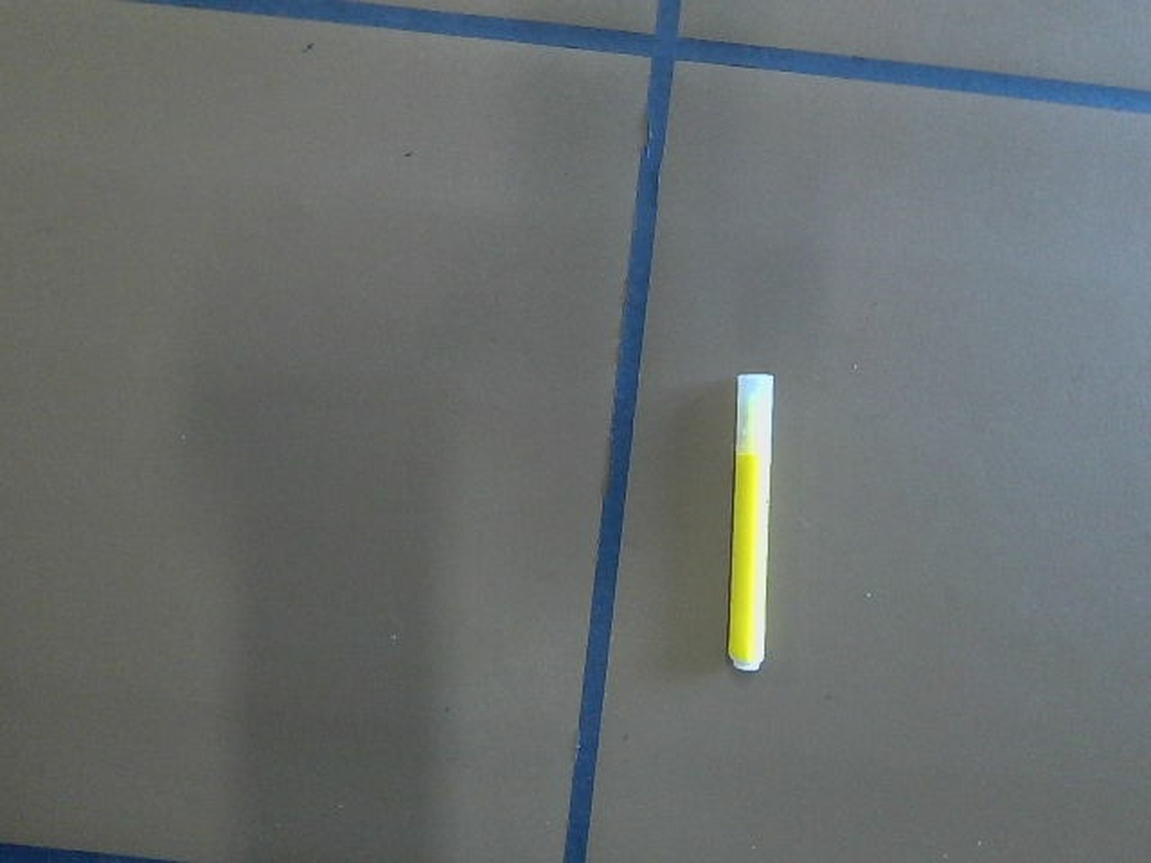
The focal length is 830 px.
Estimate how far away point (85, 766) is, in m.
0.378
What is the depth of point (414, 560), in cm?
37.8
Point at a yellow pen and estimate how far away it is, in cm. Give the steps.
Location: (758, 387)
Edges: (746, 669), (755, 375)
Size in pixels = √((755 − 746)² + (669 − 375)²) = 294 px
Real size ≈ 13.2 cm
Depth = focal length × real size ÷ size in pixels = 830 × 13.2 ÷ 294 = 37.3 cm
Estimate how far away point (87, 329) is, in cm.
37.3
